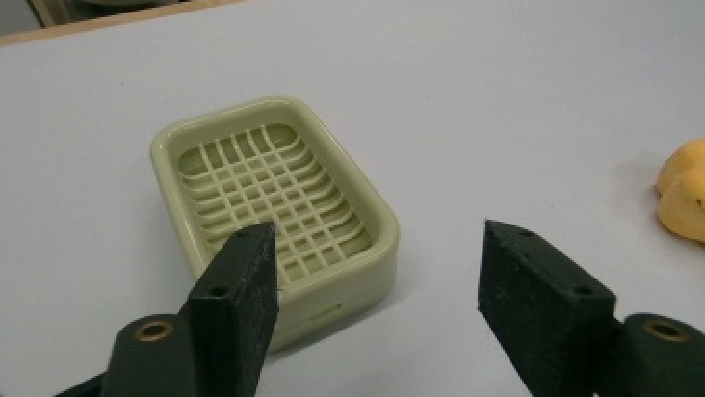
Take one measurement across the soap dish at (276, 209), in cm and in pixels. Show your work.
Actual span ≈ 8.4 cm
Opposite edges: (186, 255), (363, 173)
Span in the image = √((363 − 186)² + (255 − 173)²) = 195 px
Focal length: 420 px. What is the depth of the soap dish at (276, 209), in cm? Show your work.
Distance from the camera = focal length × actual span / span in the image = 420 × 8.4 / 195 = 18.1 cm
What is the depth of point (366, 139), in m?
0.257
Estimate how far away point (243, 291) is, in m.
0.076
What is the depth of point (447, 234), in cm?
21.1
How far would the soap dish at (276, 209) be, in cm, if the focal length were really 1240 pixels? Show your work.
Distance from the camera = focal length × actual span / span in the image = 1240 × 8.4 / 195 = 53.4 cm
